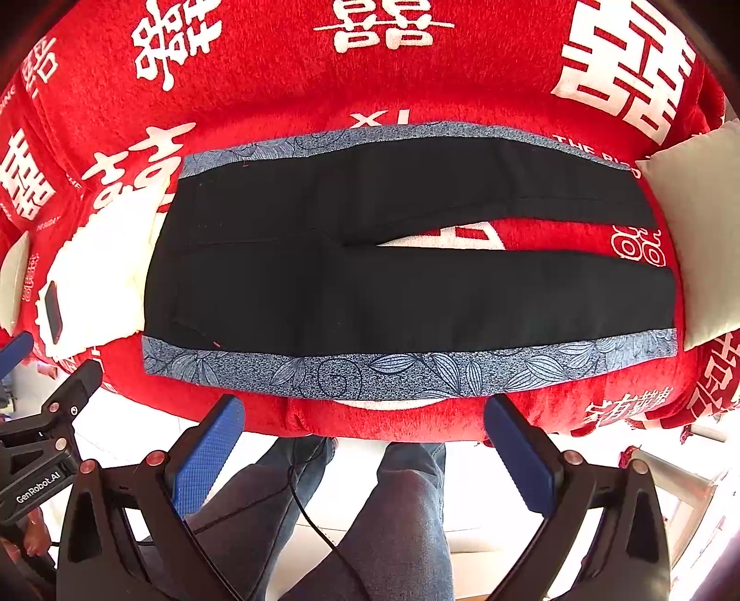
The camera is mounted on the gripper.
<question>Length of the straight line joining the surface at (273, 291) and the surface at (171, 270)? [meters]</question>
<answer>They're about 0.177 meters apart.</answer>
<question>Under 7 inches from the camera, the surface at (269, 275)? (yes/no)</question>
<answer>No</answer>
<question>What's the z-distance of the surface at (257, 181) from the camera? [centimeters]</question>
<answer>Roughly 36.3 centimeters from the viewpoint.</answer>
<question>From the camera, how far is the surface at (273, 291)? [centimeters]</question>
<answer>Roughly 32.8 centimeters.</answer>
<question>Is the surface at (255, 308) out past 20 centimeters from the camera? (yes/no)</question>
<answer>Yes</answer>
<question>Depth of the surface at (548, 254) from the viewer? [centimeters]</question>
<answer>Estimated at 30.3 centimeters.</answer>
